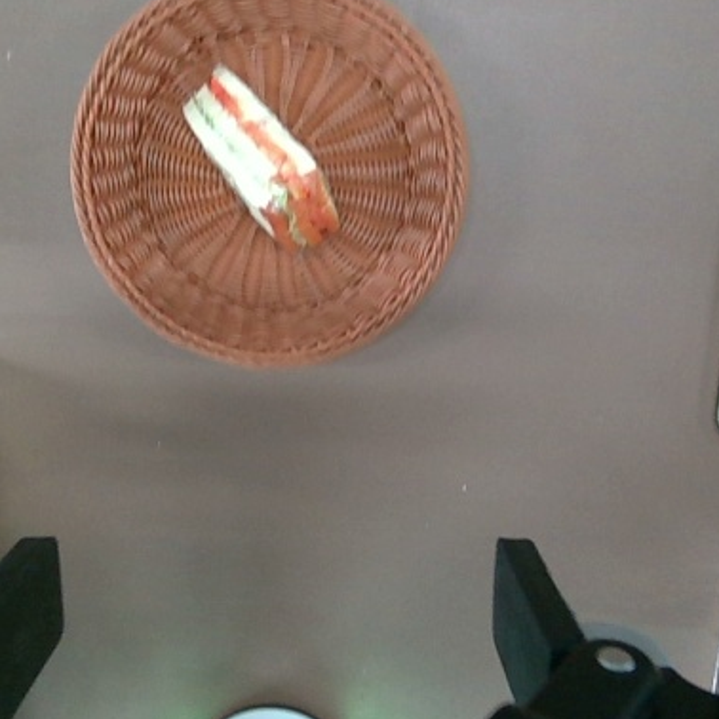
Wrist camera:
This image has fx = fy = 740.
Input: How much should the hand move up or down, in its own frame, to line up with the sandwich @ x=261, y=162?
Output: up 97 mm
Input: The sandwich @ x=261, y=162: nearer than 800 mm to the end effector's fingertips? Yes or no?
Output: yes
